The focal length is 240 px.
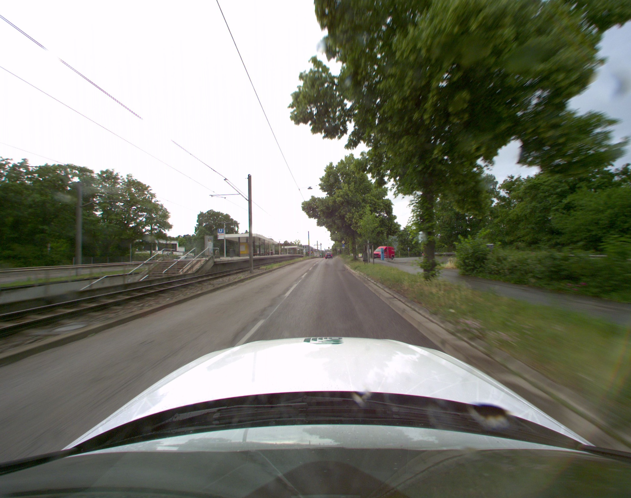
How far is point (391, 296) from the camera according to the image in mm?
7105

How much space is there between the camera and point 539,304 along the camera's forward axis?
5164mm

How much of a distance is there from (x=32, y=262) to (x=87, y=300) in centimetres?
3175

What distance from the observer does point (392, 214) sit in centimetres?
2797

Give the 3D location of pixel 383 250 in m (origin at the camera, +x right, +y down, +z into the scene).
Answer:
(9.19, 0.39, 34.05)

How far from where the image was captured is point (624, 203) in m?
16.3

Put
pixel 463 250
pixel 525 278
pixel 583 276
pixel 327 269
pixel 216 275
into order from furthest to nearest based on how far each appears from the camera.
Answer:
pixel 327 269 → pixel 216 275 → pixel 463 250 → pixel 525 278 → pixel 583 276

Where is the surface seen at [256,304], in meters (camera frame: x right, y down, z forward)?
(-1.86, 1.66, 6.94)

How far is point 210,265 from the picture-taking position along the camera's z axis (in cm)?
1852

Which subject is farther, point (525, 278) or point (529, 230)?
point (529, 230)

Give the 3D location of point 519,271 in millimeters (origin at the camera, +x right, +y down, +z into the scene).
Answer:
(7805, 923, 9252)

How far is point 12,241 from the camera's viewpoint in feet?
90.3

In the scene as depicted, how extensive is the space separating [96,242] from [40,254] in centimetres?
693

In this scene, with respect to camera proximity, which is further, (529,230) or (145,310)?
(529,230)

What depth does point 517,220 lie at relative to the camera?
28839 millimetres

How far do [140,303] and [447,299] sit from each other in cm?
905

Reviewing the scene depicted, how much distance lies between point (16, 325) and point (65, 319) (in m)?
0.97

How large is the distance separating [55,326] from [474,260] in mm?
15456

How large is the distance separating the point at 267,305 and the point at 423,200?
239 inches

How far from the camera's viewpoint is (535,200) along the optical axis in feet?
75.7

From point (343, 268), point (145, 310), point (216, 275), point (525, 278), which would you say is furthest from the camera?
point (343, 268)

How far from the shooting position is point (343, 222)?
91.0 feet

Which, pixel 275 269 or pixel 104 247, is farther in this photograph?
pixel 104 247
